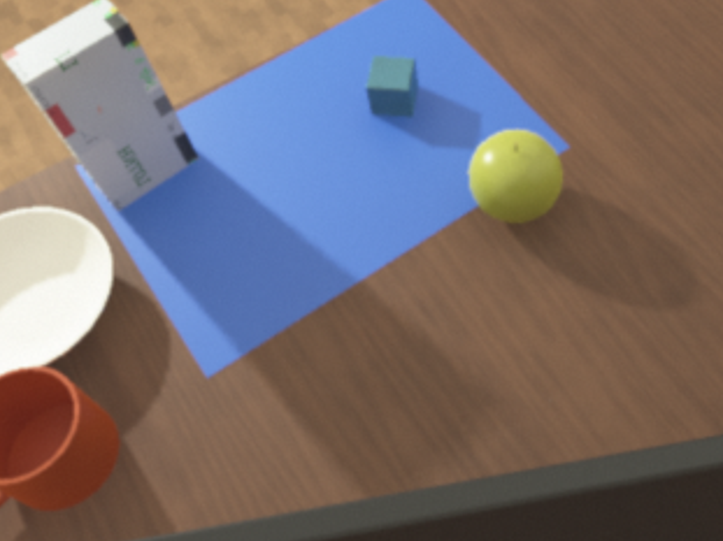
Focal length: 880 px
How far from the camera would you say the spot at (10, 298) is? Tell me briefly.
About 0.838 meters.
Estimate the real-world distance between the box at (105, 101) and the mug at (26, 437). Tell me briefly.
About 0.286 meters.
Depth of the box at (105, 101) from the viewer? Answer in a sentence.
Its depth is about 0.772 meters.
